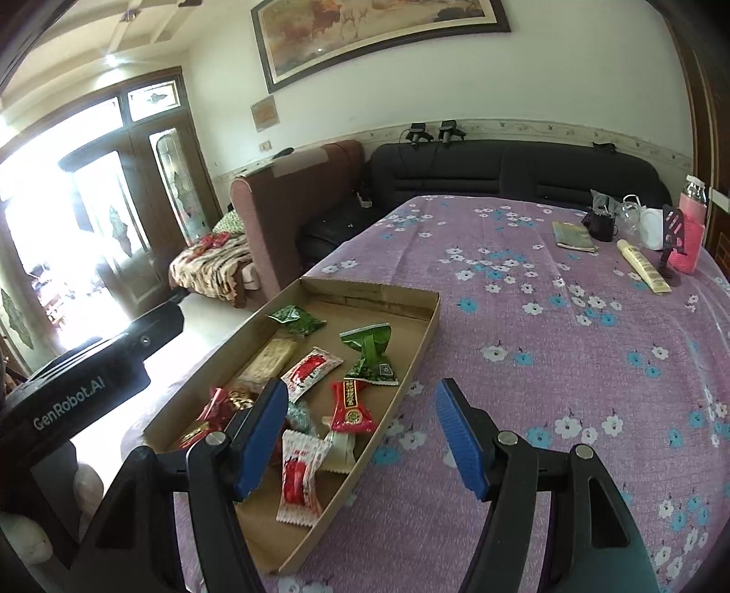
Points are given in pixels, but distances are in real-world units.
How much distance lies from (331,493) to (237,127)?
2.936 m

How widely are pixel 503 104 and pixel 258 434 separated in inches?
69.64

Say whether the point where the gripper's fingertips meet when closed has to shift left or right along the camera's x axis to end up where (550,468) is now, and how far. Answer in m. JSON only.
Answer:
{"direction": "right", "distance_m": 0.054}

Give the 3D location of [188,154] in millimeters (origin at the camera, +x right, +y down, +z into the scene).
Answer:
(-1924, -1700, 2329)

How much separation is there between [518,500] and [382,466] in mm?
164

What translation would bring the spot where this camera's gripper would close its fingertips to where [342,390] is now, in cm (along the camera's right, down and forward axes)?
(-1.8, 3.4, 10.4)

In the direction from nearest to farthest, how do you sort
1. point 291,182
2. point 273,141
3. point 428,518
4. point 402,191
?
1. point 428,518
2. point 291,182
3. point 402,191
4. point 273,141

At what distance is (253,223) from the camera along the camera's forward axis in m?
1.245

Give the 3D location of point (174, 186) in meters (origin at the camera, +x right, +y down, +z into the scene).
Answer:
(-2.015, -1.309, 2.310)

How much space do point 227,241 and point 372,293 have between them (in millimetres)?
2119

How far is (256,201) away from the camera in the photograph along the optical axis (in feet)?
3.817

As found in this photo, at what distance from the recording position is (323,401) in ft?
0.807

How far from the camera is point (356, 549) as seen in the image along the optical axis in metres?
0.137

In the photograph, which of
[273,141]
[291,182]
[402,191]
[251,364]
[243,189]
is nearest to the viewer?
[251,364]

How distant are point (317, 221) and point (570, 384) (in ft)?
4.561

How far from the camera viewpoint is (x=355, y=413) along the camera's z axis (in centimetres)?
21.1

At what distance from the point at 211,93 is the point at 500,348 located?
3275 millimetres

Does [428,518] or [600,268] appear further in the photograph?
[600,268]

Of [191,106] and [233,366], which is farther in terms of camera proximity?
[191,106]

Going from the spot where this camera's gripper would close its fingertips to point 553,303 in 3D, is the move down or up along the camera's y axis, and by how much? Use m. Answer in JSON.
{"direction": "up", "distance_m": 0.042}

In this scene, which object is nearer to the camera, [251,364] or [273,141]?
[251,364]

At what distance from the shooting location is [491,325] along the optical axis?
0.949 ft

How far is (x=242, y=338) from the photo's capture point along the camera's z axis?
31.0 centimetres

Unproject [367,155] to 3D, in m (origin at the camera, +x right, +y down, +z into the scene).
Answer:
(0.035, -1.055, 1.741)

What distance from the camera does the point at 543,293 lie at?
30.8 centimetres

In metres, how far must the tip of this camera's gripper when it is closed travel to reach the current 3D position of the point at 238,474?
0.078

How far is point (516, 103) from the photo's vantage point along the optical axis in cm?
106.8
